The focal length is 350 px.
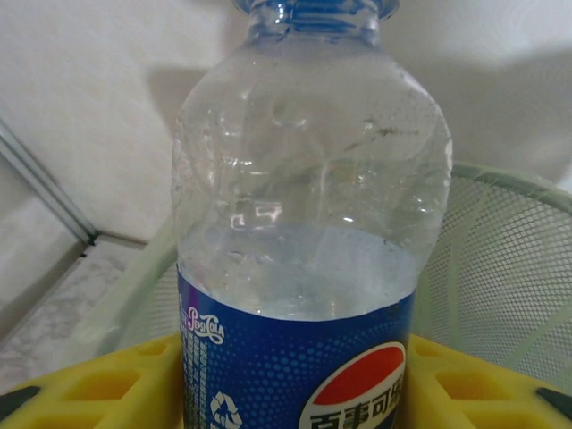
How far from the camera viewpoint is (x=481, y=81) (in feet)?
0.760

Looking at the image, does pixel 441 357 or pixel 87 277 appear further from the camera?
pixel 87 277

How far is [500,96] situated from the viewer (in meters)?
0.234

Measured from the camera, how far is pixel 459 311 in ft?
0.844

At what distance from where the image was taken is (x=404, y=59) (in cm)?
23.9

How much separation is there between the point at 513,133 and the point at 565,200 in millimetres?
87

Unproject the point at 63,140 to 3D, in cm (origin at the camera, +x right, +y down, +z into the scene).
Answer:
(-32.2, -11.1, 50.4)

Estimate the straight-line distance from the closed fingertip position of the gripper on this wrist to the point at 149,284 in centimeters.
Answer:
12.4

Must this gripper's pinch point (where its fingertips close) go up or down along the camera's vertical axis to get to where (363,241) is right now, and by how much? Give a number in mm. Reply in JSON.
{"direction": "up", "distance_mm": 32}

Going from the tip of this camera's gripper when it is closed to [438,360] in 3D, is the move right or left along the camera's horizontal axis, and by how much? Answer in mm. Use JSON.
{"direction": "right", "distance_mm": 32}

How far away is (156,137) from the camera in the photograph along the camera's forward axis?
0.407m

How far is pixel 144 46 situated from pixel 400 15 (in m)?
0.224

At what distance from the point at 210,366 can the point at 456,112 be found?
25.6 cm

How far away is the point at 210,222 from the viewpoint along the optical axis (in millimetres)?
65

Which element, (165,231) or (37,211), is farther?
(37,211)

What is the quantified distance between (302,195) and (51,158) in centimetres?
63.8

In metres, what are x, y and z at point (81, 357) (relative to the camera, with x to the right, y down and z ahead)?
(-0.095, 0.065, 0.162)

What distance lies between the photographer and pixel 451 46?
22.3cm

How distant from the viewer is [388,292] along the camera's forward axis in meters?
0.060

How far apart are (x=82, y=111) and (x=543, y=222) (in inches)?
18.78

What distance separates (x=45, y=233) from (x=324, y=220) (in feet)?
2.467

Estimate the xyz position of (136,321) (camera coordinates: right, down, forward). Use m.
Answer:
(-0.077, 0.054, 0.181)

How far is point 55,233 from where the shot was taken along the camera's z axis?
0.673m

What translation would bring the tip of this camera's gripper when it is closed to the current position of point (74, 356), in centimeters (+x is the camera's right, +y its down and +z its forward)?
(-9.8, 2.8, 6.8)

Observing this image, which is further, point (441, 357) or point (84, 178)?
point (84, 178)

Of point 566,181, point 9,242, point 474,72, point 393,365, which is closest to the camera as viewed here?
point 393,365

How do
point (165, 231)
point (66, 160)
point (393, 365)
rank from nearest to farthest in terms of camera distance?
point (393, 365) < point (165, 231) < point (66, 160)
